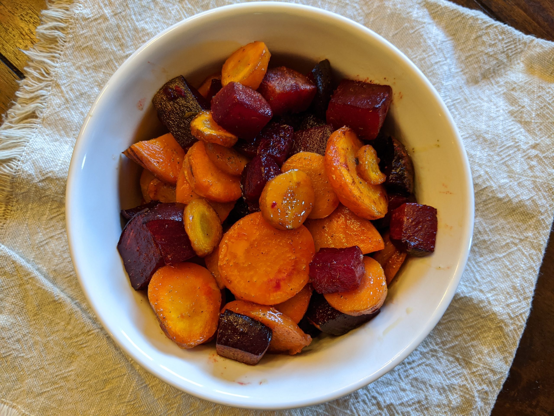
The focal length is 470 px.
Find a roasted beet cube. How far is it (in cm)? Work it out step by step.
Location: (179, 108)
Opposite edges: (174, 77), (184, 148)
Apparent span = sqrt((184 - 174)^2 + (148 - 77)^2) = 72 px
Physical span: about 2.9 cm
Distance from the camera = focal length * physical span / apparent span = 470 * 2.9 / 72 = 18.9 cm
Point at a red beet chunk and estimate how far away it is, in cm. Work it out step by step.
Location: (139, 252)
Opposite edges: (135, 215), (143, 288)
Apparent span = sqrt((143 - 135)^2 + (288 - 215)^2) = 73 px
Physical span: about 2.9 cm
Distance from the camera = focal length * physical span / apparent span = 470 * 2.9 / 73 = 18.7 cm
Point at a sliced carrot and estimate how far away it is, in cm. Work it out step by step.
Location: (264, 260)
Opposite edges: (220, 253), (307, 267)
Apparent span = sqrt((307 - 220)^2 + (267 - 253)^2) = 88 px
Physical span: about 3.4 cm
Distance from the camera = focal length * physical span / apparent span = 470 * 3.4 / 88 = 18.2 cm
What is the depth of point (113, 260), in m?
0.188
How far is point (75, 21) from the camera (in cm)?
23.3
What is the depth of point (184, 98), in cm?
18.8
